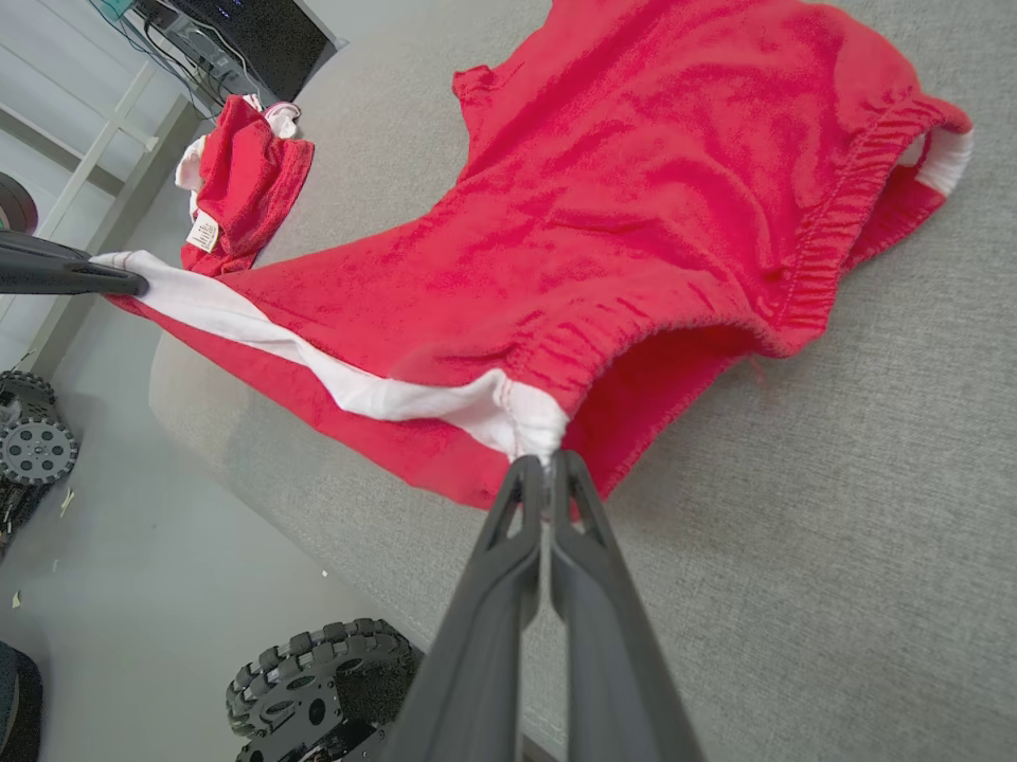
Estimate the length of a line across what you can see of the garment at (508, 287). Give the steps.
Real span ≈ 25.7 cm
Edge pixels: (290, 411), (908, 61)
Span in pixels = √((908 − 290)² + (411 − 61)²) = 710 px
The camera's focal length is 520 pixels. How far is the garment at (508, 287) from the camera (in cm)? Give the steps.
Depth = focal length × real span / span in pixels = 520 × 25.7 / 710 = 18.8 cm
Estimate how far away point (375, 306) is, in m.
0.244
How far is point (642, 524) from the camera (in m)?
0.183
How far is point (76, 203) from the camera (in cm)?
179.9
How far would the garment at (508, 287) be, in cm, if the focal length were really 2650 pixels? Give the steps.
Depth = focal length × real span / span in pixels = 2650 × 25.7 / 710 = 95.9 cm
